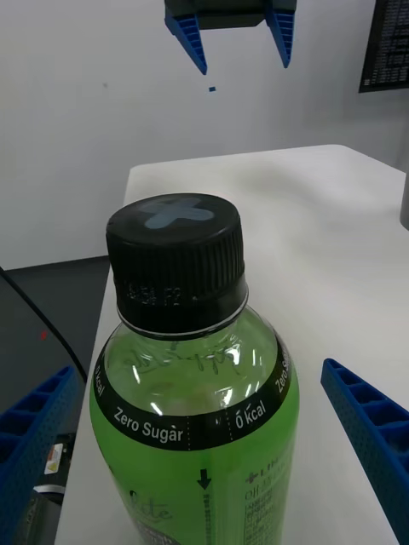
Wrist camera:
**Question:** For this image, determine the depth of the bottle at x=200, y=401. Use a full sentence.
**Answer:** The camera sees the bottle at x=200, y=401 at a depth of 7.7 cm.

**Question:** From where this photo was taken, how far away is the point at x=357, y=15? Use a full sentence.
**Answer:** The point at x=357, y=15 appears at a camera distance of 158.7 cm.

**Question:** When you look at this picture and think about how far things are from the camera, which would you say is nearer, the point at x=309, y=368 or the point at x=169, y=358? Use a full sentence.
**Answer:** Of the point at x=309, y=368 and the point at x=169, y=358, the camera is closer to the point at x=169, y=358.

**Question:** Is the point at x=225, y=164 in excess of 160 cm from the lens? True or false?
**Answer:** false

**Question:** How far away does the point at x=107, y=408 sit from the point where this was shot? Use a full sentence.
**Answer:** In camera coordinates, the point at x=107, y=408 has a depth of 8.3 cm.

**Question:** the depth at the point at x=260, y=374? Use a full sentence.
**Answer:** From the look of it, the point at x=260, y=374 is 8.3 cm from the camera.

**Question:** How far is the point at x=107, y=408 to the bottle at x=200, y=401? Use a full sentence.
**Answer:** As the crow flies, the point at x=107, y=408 to the bottle at x=200, y=401 is 2.4 cm.

**Question:** Guess how far the point at x=158, y=365 is from the lens. Tell me briefly.
**Answer:** The point at x=158, y=365 sits 8.0 cm from the camera.

